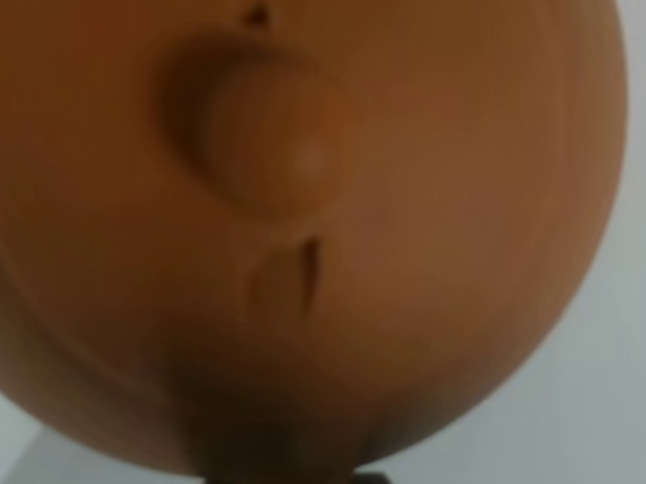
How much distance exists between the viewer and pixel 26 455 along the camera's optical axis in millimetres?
477

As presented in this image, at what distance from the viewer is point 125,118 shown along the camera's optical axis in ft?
0.353

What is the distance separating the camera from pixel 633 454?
1.470 feet

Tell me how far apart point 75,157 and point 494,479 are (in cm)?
39.3

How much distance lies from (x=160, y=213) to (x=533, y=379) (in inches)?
14.53

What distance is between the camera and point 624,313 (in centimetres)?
44.1

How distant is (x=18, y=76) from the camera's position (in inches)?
4.16

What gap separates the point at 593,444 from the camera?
1.480 ft

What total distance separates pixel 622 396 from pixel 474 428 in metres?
0.067

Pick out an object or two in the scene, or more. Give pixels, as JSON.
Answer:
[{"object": "teapot", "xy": [252, 158]}]

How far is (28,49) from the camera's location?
0.346 feet

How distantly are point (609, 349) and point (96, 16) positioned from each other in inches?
14.85

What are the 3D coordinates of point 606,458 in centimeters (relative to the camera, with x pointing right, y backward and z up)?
(12.6, -45.1, -9.8)

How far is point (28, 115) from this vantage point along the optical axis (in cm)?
10.6

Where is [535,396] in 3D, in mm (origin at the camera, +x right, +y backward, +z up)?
(96, -454, -70)
